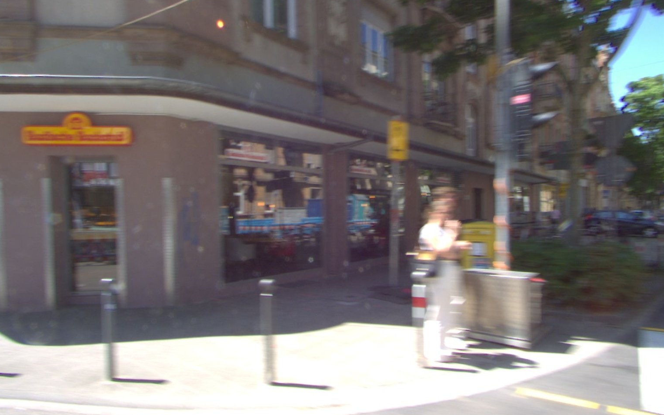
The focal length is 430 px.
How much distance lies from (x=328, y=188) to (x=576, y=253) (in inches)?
226

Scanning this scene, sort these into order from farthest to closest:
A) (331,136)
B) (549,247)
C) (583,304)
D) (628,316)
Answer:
(331,136)
(549,247)
(583,304)
(628,316)

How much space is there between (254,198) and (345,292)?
8.27m

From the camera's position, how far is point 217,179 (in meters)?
19.0

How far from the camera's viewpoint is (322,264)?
10.5 meters

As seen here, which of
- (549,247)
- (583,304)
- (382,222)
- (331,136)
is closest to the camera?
(583,304)

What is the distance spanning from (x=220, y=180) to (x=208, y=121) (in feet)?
39.4

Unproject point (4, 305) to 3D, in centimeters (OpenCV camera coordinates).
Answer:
(-512, 147, 662)

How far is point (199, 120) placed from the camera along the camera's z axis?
736 cm

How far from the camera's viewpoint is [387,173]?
43.3ft

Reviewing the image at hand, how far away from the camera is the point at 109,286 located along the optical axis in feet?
22.4

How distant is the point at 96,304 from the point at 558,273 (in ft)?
24.5

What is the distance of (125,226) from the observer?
689 cm

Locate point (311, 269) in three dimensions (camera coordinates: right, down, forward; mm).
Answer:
(-483, 1420, 10075)

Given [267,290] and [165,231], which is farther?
[267,290]

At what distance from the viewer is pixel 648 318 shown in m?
6.35

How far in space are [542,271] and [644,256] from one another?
9.79m

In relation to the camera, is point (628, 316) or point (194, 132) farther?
point (194, 132)

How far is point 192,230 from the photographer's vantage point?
761cm

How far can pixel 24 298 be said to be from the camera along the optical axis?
666cm

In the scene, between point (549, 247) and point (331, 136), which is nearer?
point (549, 247)

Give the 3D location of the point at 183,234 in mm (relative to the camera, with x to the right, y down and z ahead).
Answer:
(-2599, 453, 7448)

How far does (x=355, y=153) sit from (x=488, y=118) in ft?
21.6
